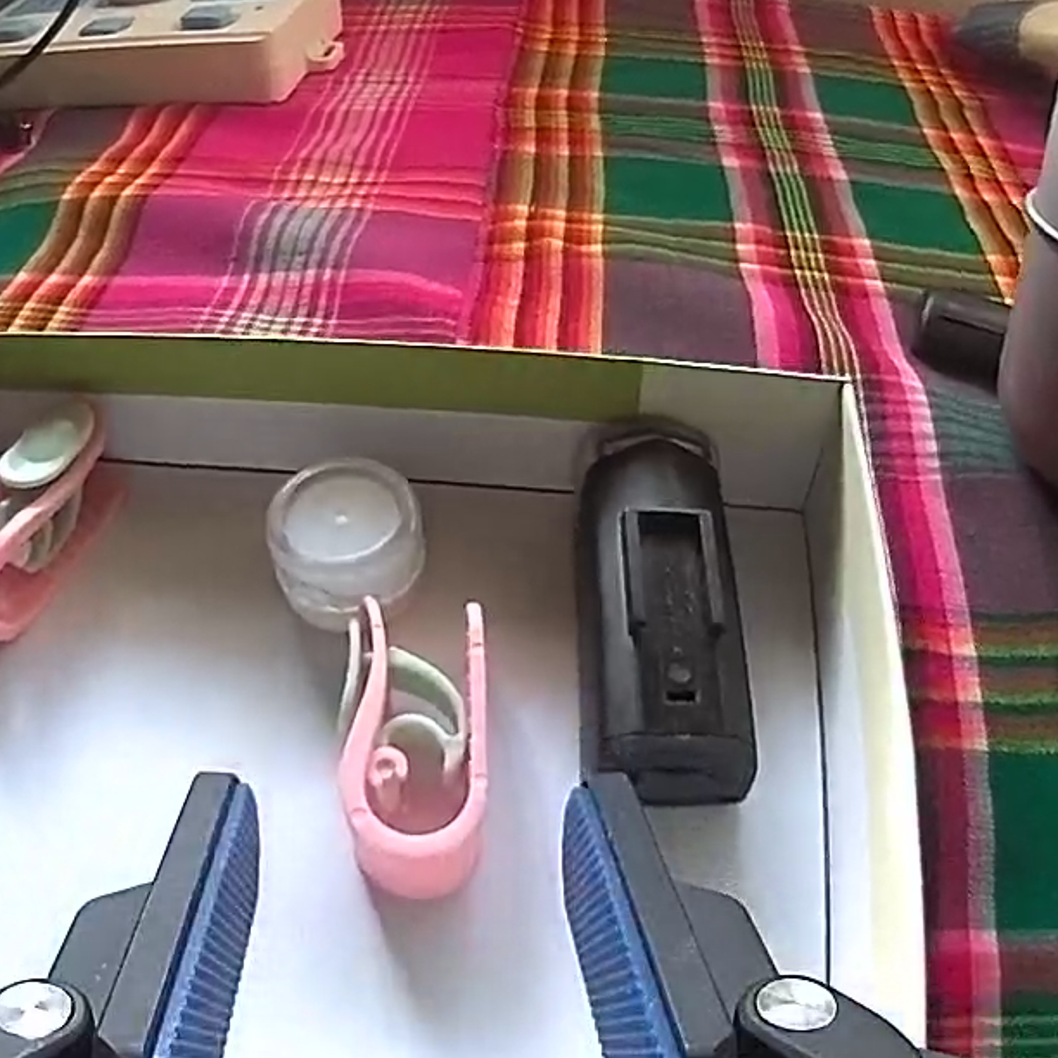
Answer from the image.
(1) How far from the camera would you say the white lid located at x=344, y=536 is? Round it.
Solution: 18 cm
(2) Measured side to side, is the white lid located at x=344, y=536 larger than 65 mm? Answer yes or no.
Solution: no
